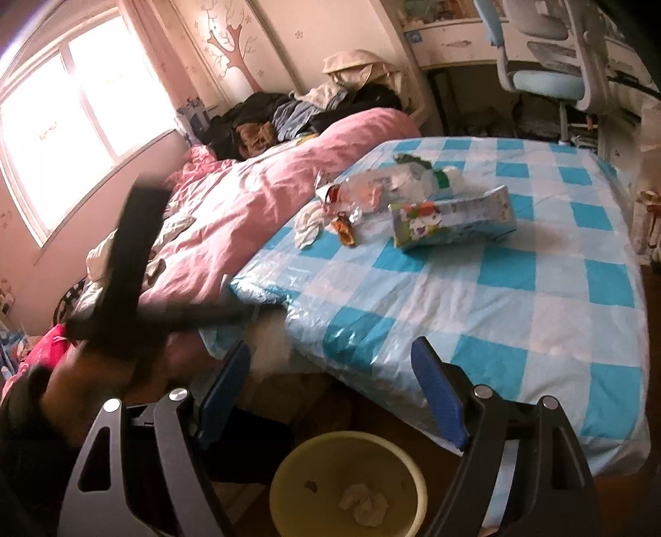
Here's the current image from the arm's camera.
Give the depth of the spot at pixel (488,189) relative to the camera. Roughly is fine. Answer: 28 cm
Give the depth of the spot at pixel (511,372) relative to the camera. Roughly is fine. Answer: 13 cm
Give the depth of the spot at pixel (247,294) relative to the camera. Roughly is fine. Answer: 32 cm
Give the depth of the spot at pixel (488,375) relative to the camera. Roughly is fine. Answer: 14 cm
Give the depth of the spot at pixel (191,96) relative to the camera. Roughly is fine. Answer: 110 cm
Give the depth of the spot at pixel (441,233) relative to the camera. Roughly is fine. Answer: 21 cm
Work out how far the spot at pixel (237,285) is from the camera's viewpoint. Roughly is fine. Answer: 34 cm
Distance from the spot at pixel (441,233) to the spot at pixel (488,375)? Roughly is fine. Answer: 13 cm
